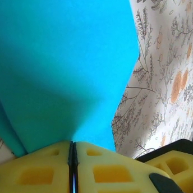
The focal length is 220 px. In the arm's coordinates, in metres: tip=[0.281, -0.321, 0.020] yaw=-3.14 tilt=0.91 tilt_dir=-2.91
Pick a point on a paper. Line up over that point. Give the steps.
Paper: at (33, 31)
Spot straight below the gripper: (61, 145)
Gap right in the image ≈ -0.017 m
Gap up in the image ≈ 0.052 m
Image right, in the arm's axes = (cos(yaw), sin(yaw)) = (cos(-3.14), sin(-3.14)) = (-1.000, -0.002)
Image up, in the arm's axes = (-sin(yaw), cos(yaw)) = (0.002, -1.000)
Move = gap right * image right + gap up * image up = -0.017 * (-1.000, -0.002) + 0.052 * (0.002, -1.000) = (0.017, -0.052) m
Goal = tip + move = (0.281, -0.321) + (0.017, -0.052) = (0.298, -0.373) m
Length of the move = sqrt(0.017^2 + (-0.052)^2) = 0.055 m
Already lined up (within 0.02 m)? 0.055 >= 0.02, so no
